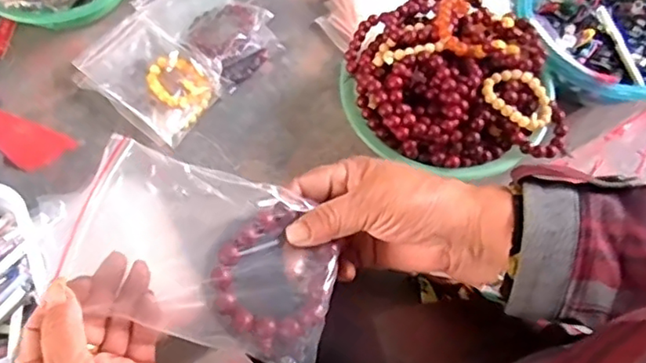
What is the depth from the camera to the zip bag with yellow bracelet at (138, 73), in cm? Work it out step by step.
Opposite edges: (99, 39), (200, 118)
Physical size parallel to the image plane ≈ 16.6 cm
Size in pixels = √((200 − 99)² + (118 − 39)²) = 128 px
Focal length ≈ 590 px
Distance from the camera = focal length × physical size / size in pixels = 590 × 16.6 / 128 = 76.5 cm
